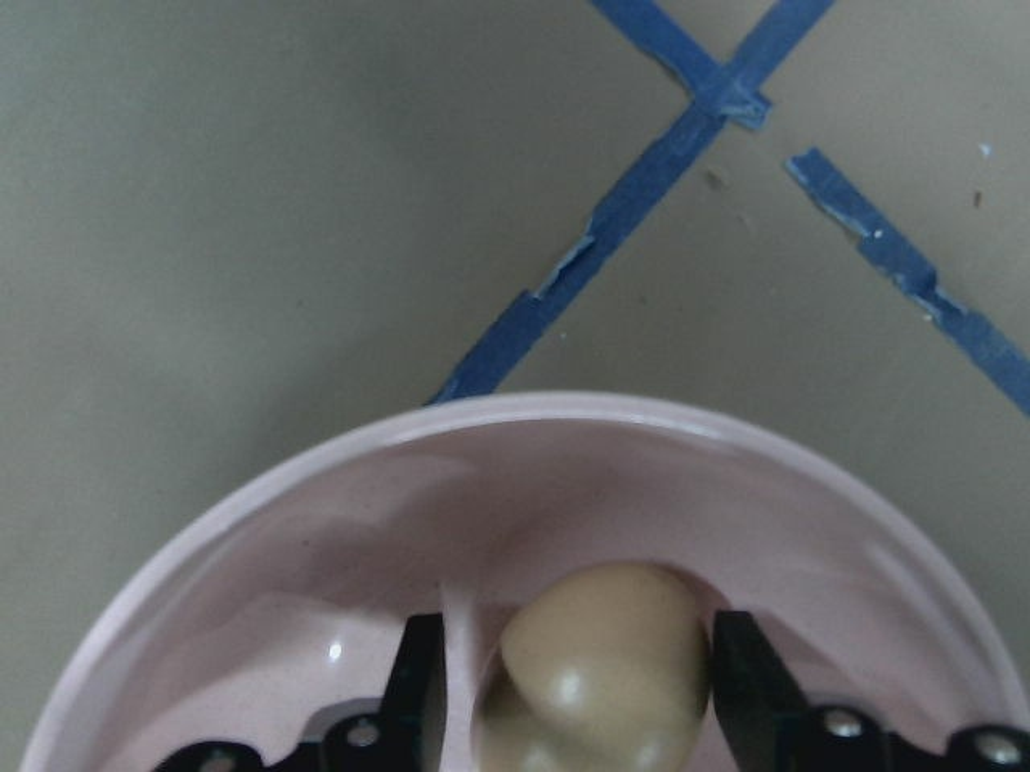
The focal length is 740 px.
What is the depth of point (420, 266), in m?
0.165
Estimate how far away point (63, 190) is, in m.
0.157
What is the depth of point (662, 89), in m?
0.166
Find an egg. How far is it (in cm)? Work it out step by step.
Position in the image: (599, 690)
Endpoints: (501, 667), (707, 667)
Size in the image = 707 - 501 = 206 px
True size: about 4.0 cm
Distance = focal length * true size / size in the image = 740 * 4.0 / 206 = 14.4 cm
